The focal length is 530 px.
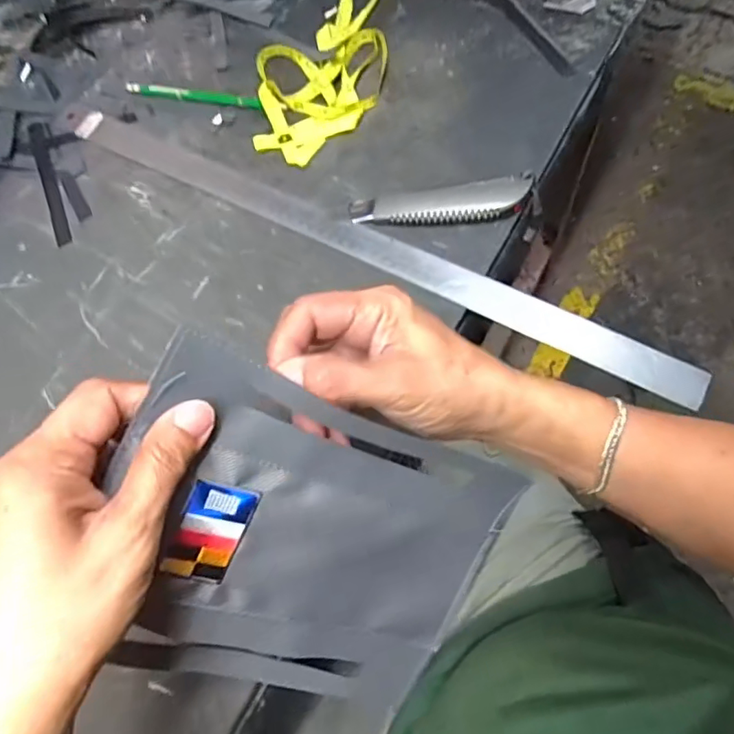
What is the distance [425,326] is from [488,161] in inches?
9.65

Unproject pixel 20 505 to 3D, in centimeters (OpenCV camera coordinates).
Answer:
(-11.9, 4.8, 19.2)

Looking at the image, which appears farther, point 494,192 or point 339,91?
point 339,91

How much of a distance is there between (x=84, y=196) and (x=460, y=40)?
1.243ft

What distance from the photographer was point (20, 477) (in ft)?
0.64

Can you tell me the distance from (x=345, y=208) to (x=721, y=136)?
1.48 meters

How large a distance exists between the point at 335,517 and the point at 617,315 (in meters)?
1.21

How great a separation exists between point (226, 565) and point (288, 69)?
45.8 centimetres

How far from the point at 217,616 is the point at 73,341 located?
28.6 centimetres

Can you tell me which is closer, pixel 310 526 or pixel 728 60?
pixel 310 526

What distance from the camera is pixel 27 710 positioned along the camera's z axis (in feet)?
0.59

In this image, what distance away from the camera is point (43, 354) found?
453 millimetres

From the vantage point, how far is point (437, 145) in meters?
0.47

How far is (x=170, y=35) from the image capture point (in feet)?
1.82

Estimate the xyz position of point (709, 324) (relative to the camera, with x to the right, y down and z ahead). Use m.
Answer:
(0.842, -0.105, 1.254)

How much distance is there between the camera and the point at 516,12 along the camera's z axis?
505 mm

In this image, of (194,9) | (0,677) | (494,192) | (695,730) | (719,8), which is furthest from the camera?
(719,8)

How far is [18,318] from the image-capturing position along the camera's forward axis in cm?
46.9

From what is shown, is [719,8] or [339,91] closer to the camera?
[339,91]

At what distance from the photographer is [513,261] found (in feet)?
3.94

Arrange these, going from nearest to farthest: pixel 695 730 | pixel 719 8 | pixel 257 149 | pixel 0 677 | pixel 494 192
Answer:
pixel 0 677
pixel 695 730
pixel 494 192
pixel 257 149
pixel 719 8

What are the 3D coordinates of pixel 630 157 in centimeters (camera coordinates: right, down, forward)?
(75.6, -59.7, 148.1)

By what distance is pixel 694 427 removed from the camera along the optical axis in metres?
0.30
